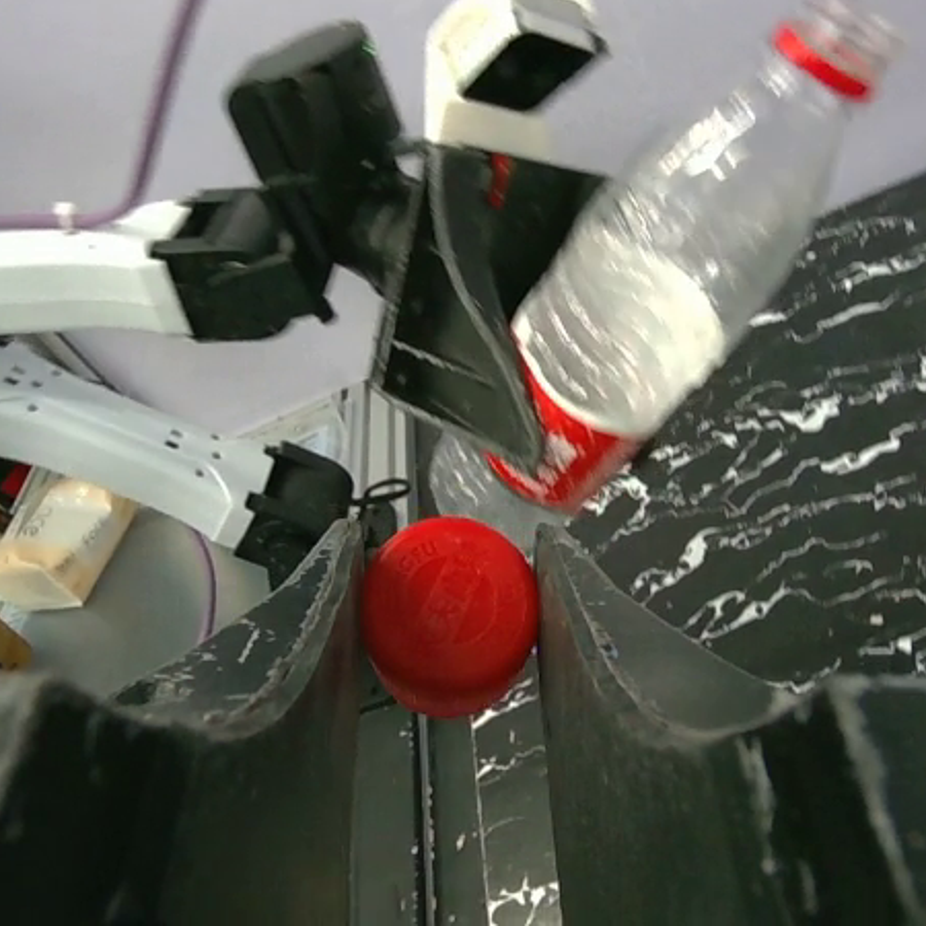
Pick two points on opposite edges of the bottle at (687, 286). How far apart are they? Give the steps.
Actual span ≈ 6.3 cm
Edge pixels: (587, 209), (743, 330)
Apparent span = √((743 − 587)² + (330 − 209)²) = 197 px
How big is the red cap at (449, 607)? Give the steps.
Actual span ≈ 3.1 cm
Edge pixels: (449, 519), (449, 715)
Apparent span = 715 − 519 = 196 px
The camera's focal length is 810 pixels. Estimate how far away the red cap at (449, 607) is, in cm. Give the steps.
Depth = focal length × actual span / apparent span = 810 × 3.1 / 196 = 12.8 cm
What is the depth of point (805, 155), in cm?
21.9
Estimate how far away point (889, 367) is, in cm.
58.5
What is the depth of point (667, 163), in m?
0.238
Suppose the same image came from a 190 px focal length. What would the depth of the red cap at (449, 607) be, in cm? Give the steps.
Depth = focal length × actual span / apparent span = 190 × 3.1 / 196 = 3.0 cm
